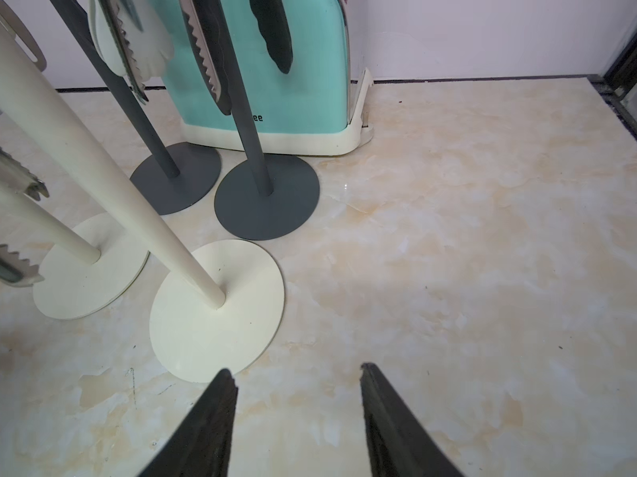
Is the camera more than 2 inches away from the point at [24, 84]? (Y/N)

Y.

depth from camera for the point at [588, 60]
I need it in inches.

17.9

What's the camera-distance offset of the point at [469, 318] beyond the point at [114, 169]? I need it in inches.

4.8

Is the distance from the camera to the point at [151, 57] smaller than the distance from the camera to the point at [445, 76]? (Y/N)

Y.

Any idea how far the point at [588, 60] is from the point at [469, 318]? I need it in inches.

19.1

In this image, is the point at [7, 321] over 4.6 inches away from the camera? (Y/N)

Y.

